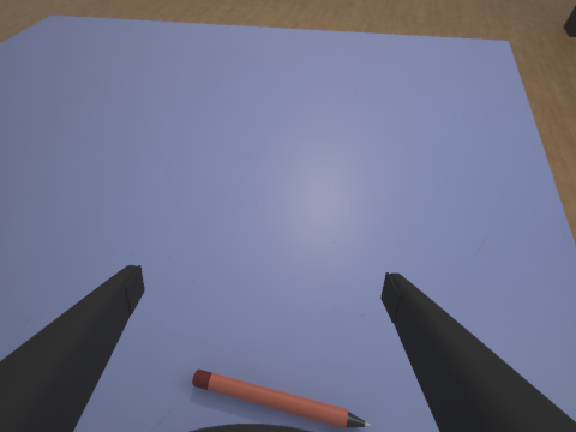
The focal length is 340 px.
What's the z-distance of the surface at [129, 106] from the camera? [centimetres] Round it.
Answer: Looks like 46 centimetres.
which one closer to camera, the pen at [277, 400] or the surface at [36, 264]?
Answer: I'd say the pen at [277, 400].
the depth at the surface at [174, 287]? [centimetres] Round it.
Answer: Maybe 27 centimetres.
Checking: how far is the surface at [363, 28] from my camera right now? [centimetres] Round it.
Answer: Looks like 219 centimetres.
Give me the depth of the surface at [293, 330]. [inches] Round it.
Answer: I'd say 10 inches.
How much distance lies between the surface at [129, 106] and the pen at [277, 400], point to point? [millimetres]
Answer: About 424 millimetres.
